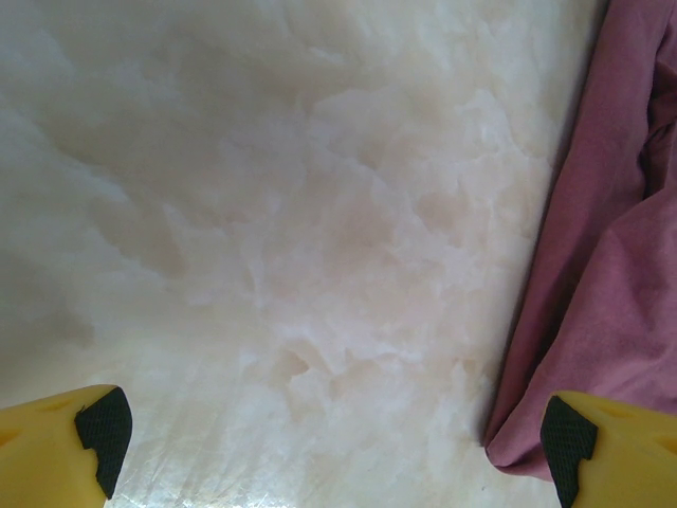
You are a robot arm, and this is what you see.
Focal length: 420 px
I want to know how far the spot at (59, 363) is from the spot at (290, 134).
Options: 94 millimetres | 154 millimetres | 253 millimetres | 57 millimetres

94 millimetres

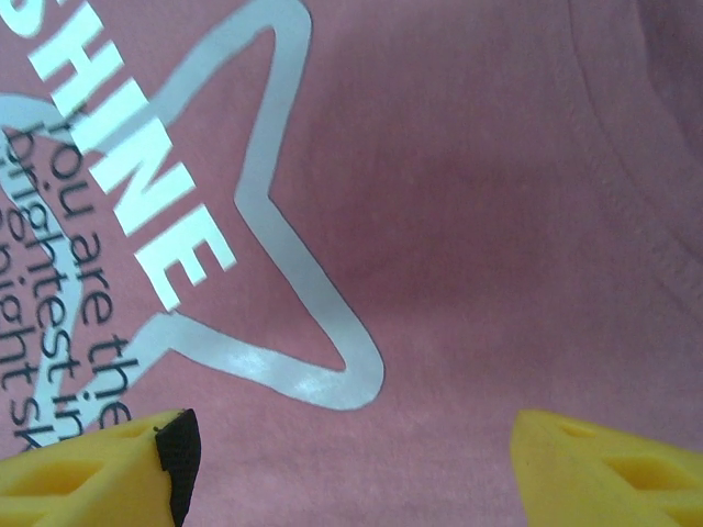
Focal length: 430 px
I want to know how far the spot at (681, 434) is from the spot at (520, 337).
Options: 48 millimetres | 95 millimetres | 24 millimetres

48 millimetres

